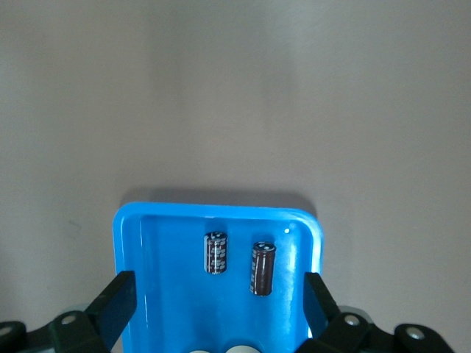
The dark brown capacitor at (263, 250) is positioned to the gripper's right.
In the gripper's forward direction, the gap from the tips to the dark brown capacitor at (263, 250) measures 7 inches.
